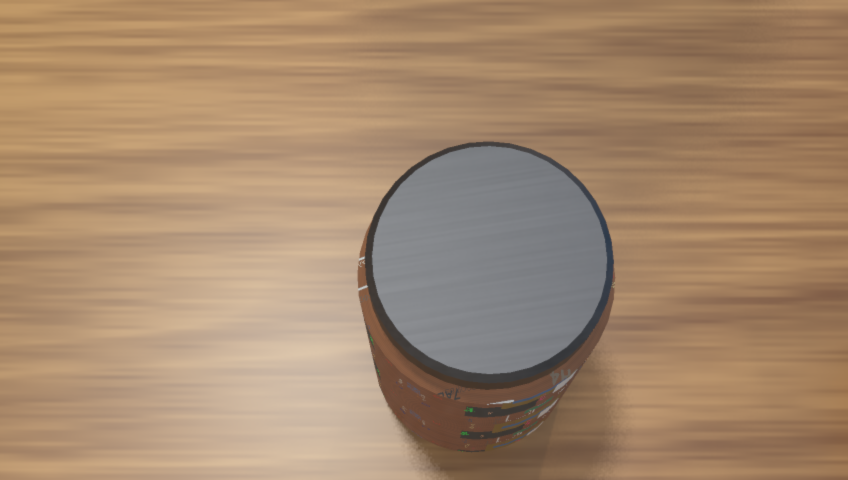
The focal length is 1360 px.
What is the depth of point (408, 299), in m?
0.341
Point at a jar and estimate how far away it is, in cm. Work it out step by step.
Position in the image: (483, 292)
Edges: (371, 221), (583, 362)
Apparent span = √((583 - 371)² + (362 - 221)²) = 255 px
True span ≈ 6.7 cm
Depth = focal length × true span / apparent span = 1360 × 6.7 / 255 = 35.7 cm
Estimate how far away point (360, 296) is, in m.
0.361
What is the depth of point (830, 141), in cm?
50.4
